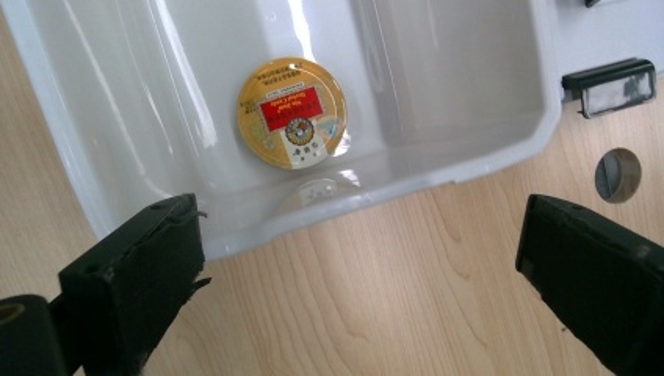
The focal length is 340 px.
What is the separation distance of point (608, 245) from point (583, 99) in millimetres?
232

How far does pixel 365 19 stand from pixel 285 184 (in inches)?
5.10

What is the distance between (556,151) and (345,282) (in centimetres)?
20.7

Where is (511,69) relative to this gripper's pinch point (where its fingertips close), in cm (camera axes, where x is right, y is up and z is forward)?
(7.0, 5.8, 3.6)

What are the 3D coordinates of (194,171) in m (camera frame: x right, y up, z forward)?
(-0.092, 0.011, 0.229)

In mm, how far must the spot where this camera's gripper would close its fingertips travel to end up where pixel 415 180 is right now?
28

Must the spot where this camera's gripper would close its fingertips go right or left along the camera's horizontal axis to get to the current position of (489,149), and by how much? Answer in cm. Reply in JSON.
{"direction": "right", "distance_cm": 5.5}

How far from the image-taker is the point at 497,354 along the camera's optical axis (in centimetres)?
29.1

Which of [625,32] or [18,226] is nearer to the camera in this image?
[18,226]

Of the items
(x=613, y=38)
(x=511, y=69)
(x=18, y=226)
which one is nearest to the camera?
(x=511, y=69)

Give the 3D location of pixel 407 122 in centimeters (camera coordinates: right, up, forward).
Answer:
(5.6, 4.7, 25.0)

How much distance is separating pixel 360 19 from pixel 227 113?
4.51 inches

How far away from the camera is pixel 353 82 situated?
0.24 m

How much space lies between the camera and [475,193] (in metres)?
0.27

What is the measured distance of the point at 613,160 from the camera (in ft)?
0.98

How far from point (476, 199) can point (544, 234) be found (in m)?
0.20

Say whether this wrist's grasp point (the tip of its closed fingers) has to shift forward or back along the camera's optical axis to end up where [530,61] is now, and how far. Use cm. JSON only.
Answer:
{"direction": "forward", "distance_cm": 2.5}

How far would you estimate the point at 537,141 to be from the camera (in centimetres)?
13.4

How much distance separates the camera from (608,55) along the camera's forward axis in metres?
0.25

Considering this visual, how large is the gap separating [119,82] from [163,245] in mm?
191

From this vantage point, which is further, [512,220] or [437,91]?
[512,220]

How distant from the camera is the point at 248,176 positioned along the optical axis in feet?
0.77

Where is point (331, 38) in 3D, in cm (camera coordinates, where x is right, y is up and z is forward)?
(0.0, 10.4, 23.7)

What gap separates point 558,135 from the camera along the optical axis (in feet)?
0.93

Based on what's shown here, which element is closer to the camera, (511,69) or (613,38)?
(511,69)

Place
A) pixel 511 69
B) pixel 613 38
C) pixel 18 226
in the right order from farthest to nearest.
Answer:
pixel 613 38 > pixel 18 226 > pixel 511 69

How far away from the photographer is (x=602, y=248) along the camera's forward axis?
6.7cm
